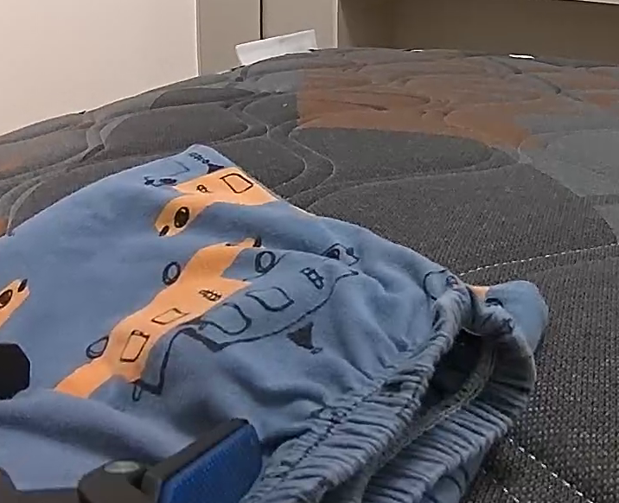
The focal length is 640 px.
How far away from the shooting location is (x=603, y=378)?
20.5 cm

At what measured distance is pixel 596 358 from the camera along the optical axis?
217 millimetres

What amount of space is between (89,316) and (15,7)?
1.662 metres

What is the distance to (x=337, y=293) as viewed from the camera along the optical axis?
0.194 m

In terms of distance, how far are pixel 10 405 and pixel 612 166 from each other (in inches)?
18.15

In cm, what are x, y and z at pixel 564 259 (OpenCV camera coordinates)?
(12.8, 0.4, 30.8)

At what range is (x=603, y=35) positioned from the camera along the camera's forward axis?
1845mm

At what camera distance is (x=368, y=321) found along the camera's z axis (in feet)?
0.600

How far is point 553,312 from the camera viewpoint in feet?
0.822

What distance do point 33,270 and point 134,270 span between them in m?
0.044

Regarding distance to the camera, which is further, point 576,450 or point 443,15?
point 443,15

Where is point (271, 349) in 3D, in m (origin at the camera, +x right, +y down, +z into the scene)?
(-0.011, 0.027, 0.180)

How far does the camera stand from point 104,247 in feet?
0.825

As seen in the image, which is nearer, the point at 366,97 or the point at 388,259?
the point at 388,259

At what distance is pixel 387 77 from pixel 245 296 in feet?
2.759

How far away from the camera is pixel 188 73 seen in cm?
220.8

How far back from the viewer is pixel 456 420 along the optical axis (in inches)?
6.53

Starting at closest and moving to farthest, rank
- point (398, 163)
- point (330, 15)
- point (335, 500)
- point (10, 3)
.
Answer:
point (335, 500) → point (398, 163) → point (10, 3) → point (330, 15)

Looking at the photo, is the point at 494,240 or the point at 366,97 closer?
the point at 494,240

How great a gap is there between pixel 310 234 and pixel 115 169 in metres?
0.344

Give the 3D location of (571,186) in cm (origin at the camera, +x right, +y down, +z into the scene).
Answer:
(18.3, -4.8, 42.6)

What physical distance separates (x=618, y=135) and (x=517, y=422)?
0.491m

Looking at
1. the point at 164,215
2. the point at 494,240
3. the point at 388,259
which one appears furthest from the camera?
the point at 494,240
